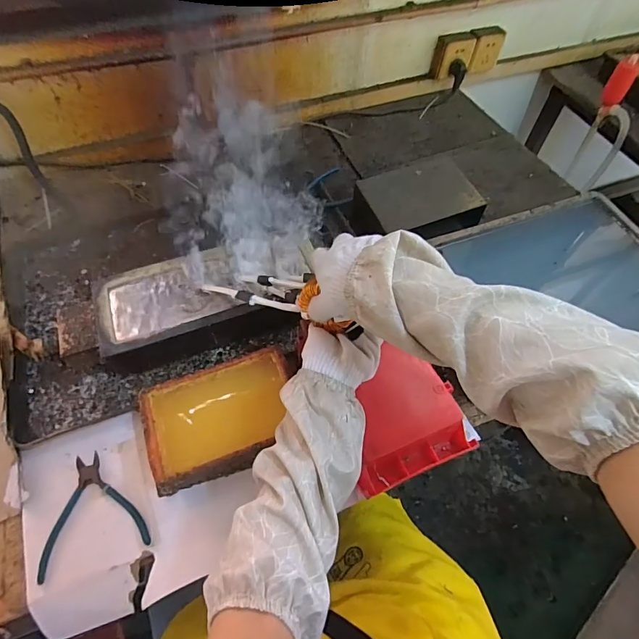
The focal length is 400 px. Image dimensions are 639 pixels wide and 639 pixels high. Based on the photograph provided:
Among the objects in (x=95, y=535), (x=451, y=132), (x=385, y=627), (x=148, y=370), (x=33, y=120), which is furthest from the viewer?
(x=451, y=132)

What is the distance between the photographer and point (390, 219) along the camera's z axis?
71.8cm

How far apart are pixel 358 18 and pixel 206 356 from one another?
79.4cm

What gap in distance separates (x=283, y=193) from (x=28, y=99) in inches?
21.78

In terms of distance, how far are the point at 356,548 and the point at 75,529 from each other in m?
0.374

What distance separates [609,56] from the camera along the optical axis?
1.136 m

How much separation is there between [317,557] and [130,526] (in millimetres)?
293

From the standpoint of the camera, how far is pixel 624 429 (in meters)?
0.230

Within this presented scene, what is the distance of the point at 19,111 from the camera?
78.3 centimetres

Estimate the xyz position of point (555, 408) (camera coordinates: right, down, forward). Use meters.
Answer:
(0.148, 0.056, 0.254)

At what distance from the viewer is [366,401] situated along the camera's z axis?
19.55 inches

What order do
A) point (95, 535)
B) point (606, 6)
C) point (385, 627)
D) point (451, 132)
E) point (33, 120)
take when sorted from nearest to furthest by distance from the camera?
point (385, 627) → point (95, 535) → point (33, 120) → point (451, 132) → point (606, 6)

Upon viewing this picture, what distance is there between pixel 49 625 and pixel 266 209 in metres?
0.607

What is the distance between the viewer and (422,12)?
35.65 inches

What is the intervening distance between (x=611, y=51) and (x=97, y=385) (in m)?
1.529

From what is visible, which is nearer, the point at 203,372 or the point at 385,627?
the point at 385,627

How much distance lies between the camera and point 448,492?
1.270 meters

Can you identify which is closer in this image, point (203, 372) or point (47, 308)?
point (203, 372)

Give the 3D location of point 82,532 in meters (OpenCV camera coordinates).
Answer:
(-0.295, 0.265, 0.504)

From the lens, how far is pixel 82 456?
0.554 m

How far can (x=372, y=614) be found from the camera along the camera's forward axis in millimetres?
459

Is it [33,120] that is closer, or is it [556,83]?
[33,120]

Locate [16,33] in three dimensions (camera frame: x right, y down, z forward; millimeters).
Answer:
(-531, -500, 709)
